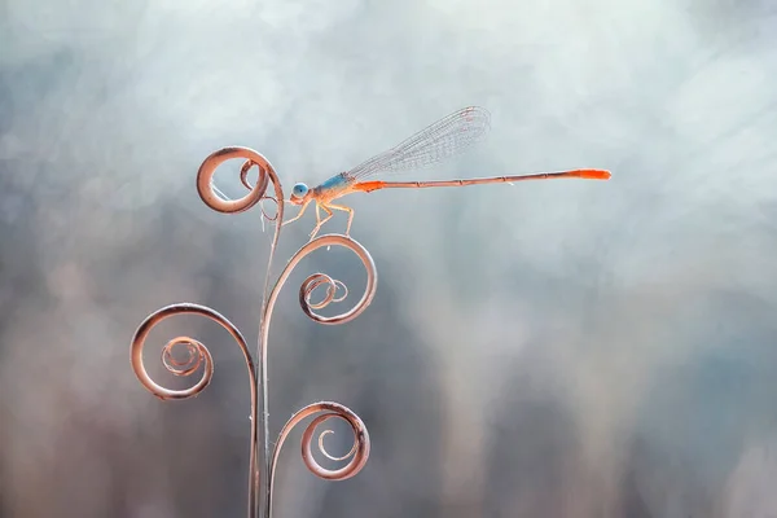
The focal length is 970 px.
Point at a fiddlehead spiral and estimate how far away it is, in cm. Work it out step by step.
Location: (191, 349)
Edge pixels: (132, 368), (238, 330)
Size in the image = sqrt((238 - 132)^2 + (368 - 330)^2) = 113 px
Actual size ≈ 1.2 cm
Depth = focal length * actual size / size in the image = 970 * 1.2 / 113 = 10.3 cm
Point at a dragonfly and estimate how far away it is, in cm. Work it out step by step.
Location: (416, 158)
Edge pixels: (289, 197), (608, 171)
Size in the image = sqrt((608 - 289)^2 + (197 - 171)^2) = 320 px
Actual size ≈ 4.0 cm
Depth = focal length * actual size / size in the image = 970 * 4.0 / 320 = 12.1 cm
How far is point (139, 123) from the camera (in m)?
0.14
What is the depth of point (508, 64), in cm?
13.8
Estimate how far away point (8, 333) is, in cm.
13.3
